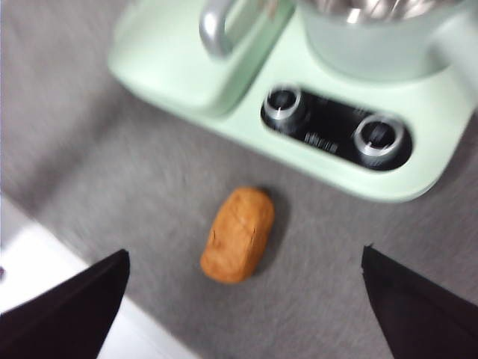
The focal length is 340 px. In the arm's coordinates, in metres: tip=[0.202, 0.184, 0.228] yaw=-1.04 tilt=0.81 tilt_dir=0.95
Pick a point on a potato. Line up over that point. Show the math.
Potato: pixel (240, 231)
Spot straight below the gripper: (335, 286)
Error right in the image ≈ -0.071 m
Error up in the image ≈ 0.044 m
Image right, in the arm's axes = (cos(yaw), sin(yaw)) = (cos(-1.04), sin(-1.04)) = (0.506, -0.862)
Image up, in the arm's axes = (-sin(yaw), cos(yaw)) = (0.862, 0.506)
Move = error right * image right + error up * image up = -0.071 * (0.506, -0.862) + 0.044 * (0.862, 0.506) = (0.002, 0.083) m
Goal = tip + move = (0.202, 0.184) + (0.002, 0.083) = (0.204, 0.267) m
Length of the move = sqrt(0.002^2 + 0.083^2) = 0.083 m
Lined up before moving (within 0.02 m)? 0.083 >= 0.02, so no
